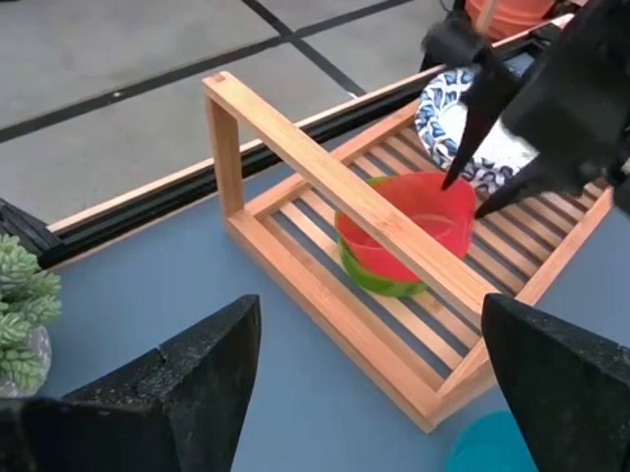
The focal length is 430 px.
Query: Which one is closer up, the spot at (12, 46) or the spot at (351, 317)?
Result: spot at (351, 317)
Query: Is the spot at (240, 34) in excess of 100 cm from the lens? (Y/N)
Result: Y
Query: Depth of the spot at (322, 87) from the viewer? Give it in cm. Digits only.
Result: 219.8
